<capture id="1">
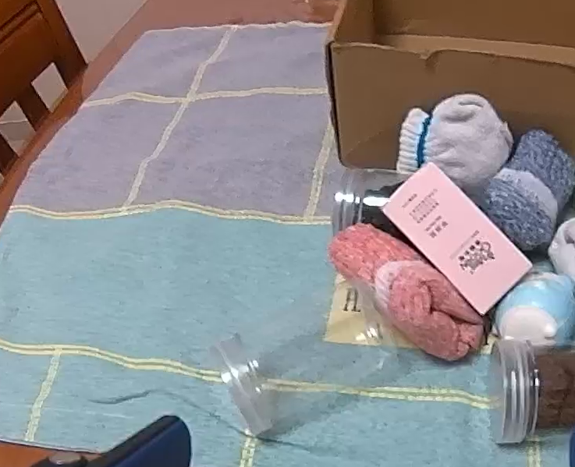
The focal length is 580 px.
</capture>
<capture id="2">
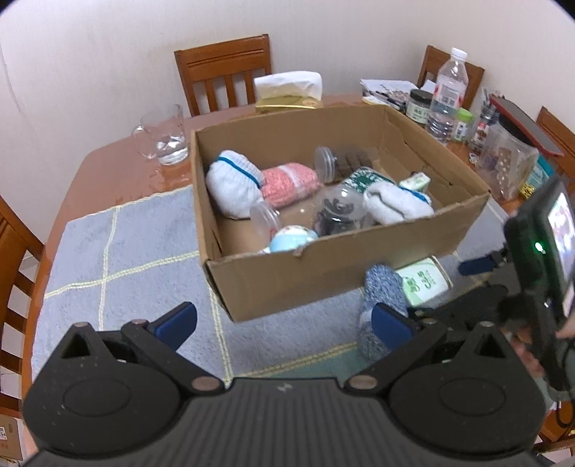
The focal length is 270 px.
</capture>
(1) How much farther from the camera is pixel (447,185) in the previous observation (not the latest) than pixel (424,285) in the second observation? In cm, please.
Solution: 4.6 cm.
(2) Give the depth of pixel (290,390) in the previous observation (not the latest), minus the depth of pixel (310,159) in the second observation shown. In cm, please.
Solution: -7.4 cm.
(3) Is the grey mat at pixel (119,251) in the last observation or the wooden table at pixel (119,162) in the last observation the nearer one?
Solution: The grey mat.
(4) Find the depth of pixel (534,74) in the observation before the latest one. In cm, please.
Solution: 33.0 cm.
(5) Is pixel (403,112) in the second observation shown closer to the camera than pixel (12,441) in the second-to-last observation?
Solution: Nope.
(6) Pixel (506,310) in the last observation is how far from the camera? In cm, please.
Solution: 14.0 cm.
